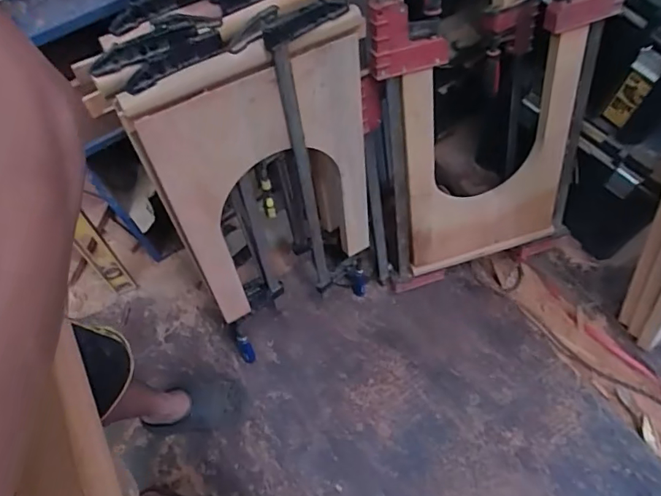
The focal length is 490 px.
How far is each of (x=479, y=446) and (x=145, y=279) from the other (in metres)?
0.937

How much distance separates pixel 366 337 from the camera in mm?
1257

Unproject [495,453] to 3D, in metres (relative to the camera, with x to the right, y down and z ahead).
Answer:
(0.379, 0.471, 1.147)

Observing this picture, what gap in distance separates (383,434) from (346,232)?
0.484 metres

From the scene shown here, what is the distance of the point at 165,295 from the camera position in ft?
4.232

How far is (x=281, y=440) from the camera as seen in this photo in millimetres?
1143

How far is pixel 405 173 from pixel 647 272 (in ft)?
1.983

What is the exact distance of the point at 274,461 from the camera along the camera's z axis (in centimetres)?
112.5

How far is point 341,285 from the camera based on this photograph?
1.305 meters

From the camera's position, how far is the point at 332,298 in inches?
51.22

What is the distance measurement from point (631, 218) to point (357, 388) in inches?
32.41

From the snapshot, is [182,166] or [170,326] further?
[170,326]

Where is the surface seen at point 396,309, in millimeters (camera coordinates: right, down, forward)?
(170, 158, 1277)

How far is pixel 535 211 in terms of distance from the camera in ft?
4.067

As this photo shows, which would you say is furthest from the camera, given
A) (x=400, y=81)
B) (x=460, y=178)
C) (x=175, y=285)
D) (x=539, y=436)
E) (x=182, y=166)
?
(x=460, y=178)

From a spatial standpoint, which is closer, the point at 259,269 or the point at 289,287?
the point at 259,269

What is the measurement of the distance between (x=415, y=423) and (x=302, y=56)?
86.5 centimetres

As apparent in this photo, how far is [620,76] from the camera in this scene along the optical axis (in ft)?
3.326

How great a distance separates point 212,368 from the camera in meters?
1.209

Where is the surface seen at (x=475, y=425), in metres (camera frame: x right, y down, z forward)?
(0.341, 0.418, 1.173)

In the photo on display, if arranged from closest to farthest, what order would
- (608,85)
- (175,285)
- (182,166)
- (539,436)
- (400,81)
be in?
(182,166) < (400,81) < (608,85) < (539,436) < (175,285)

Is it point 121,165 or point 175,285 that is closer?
point 121,165

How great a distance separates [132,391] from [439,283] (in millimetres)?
797
